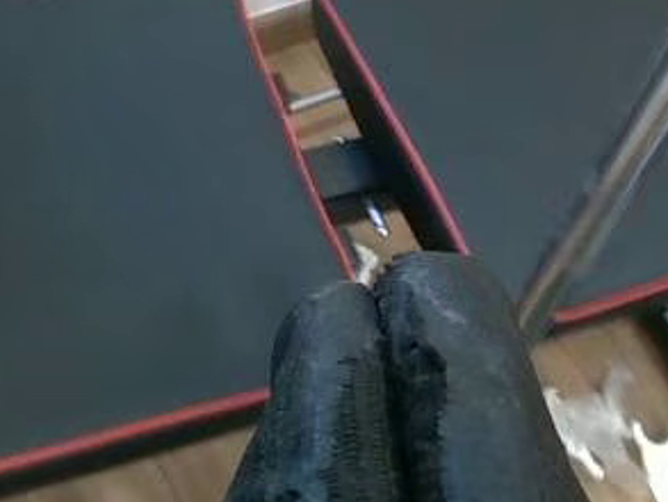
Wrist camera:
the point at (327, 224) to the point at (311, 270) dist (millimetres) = 31
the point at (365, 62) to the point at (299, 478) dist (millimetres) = 500
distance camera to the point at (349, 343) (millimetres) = 79
